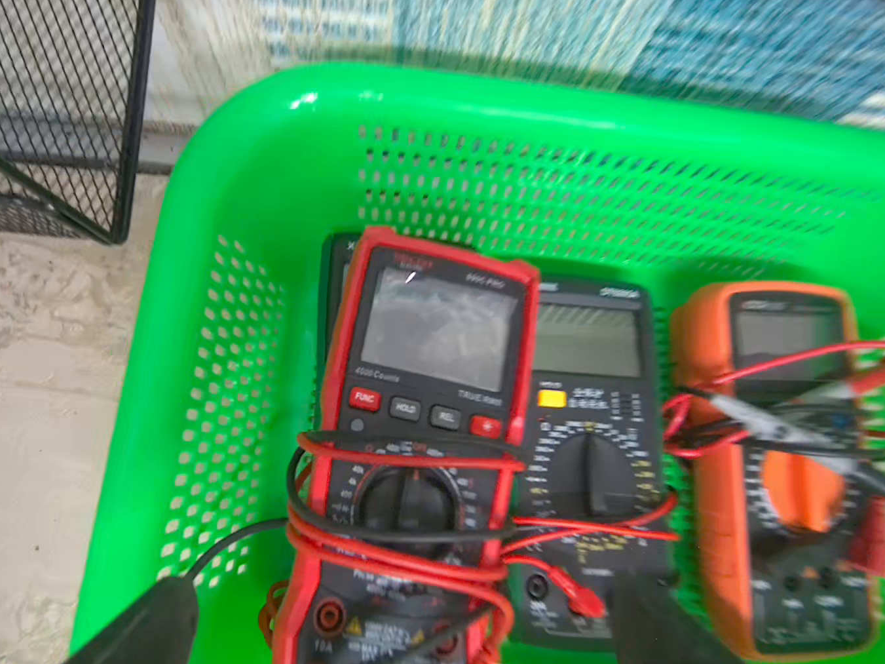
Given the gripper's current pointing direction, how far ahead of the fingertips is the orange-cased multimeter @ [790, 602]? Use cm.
6.5 cm in the pointing direction.

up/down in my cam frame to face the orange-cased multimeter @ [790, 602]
It has to go down to point at the orange-cased multimeter @ [790, 602].

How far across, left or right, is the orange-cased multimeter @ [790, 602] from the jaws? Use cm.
It's 17.3 cm right.

